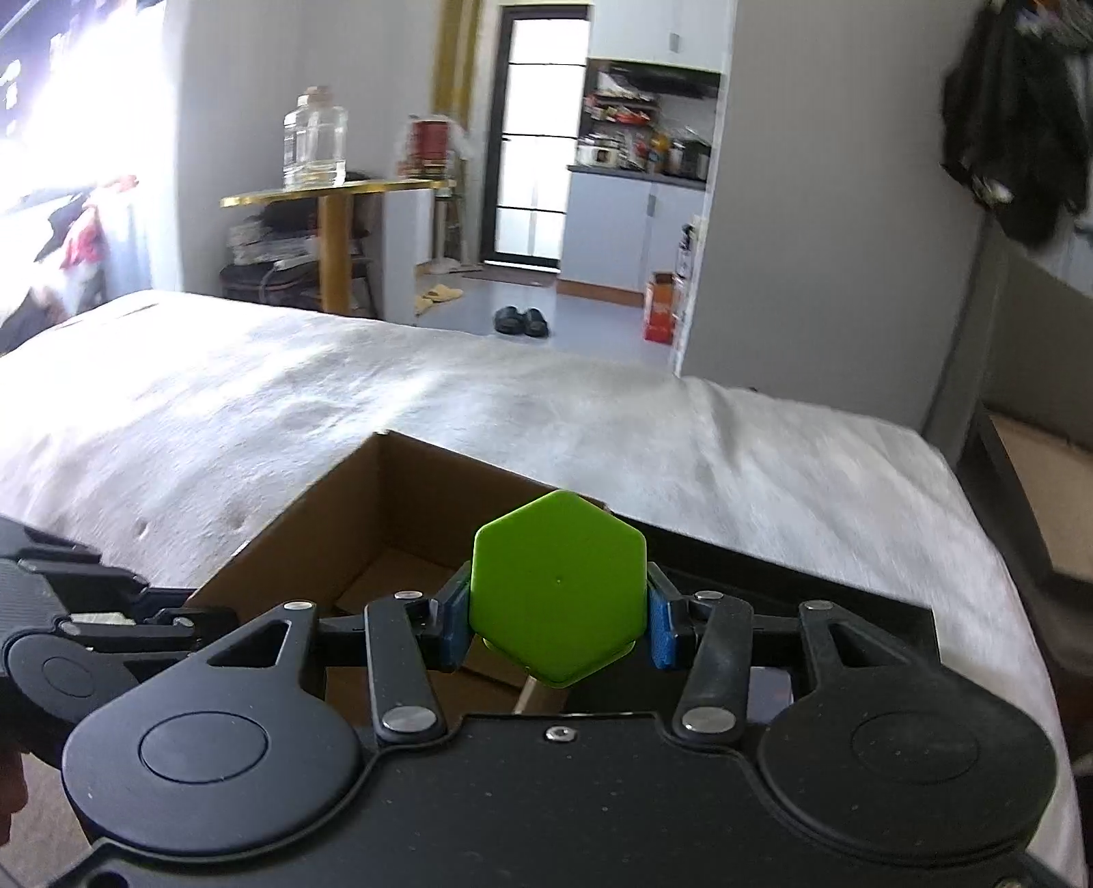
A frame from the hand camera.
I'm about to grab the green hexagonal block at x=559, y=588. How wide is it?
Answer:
I'd estimate 4.0 cm.
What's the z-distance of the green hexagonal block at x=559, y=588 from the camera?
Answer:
Looks like 11.1 cm.
